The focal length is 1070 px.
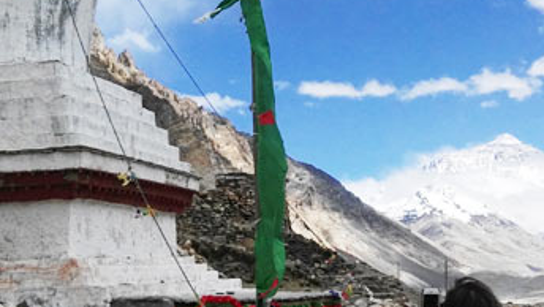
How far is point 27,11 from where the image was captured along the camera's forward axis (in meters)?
16.1

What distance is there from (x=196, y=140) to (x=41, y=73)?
51553 millimetres

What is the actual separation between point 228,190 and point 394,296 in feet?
18.0

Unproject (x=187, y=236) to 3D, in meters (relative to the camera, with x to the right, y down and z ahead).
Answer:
(-1.95, 1.90, 24.96)

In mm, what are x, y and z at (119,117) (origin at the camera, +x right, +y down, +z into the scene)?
(-2247, -529, 15855)

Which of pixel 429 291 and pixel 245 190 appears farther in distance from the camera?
pixel 245 190

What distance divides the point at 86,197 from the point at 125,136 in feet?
4.83

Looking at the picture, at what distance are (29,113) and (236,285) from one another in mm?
4696

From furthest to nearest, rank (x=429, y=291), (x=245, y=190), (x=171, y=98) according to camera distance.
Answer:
(x=171, y=98) → (x=245, y=190) → (x=429, y=291)

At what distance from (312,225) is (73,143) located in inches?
2442

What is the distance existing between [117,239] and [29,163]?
1905 mm

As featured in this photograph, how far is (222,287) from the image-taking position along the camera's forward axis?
55.8ft

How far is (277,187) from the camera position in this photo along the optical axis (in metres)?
10.7

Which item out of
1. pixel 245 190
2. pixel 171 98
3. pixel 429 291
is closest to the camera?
pixel 429 291

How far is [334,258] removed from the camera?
26014mm

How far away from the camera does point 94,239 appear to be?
14919mm

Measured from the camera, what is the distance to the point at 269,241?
35.3ft

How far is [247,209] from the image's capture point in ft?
87.6

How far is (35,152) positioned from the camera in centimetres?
1434

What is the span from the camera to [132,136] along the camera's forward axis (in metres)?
16.0

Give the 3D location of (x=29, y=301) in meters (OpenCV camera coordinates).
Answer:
(-3.11, 1.89, 13.98)
